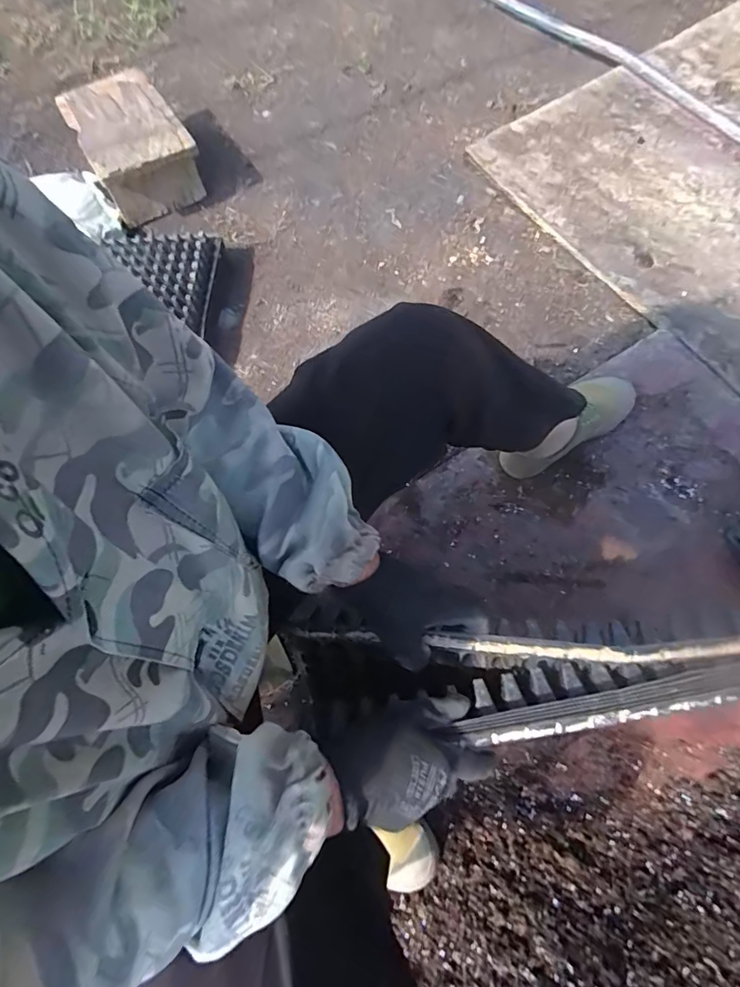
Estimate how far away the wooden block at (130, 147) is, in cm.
105.3
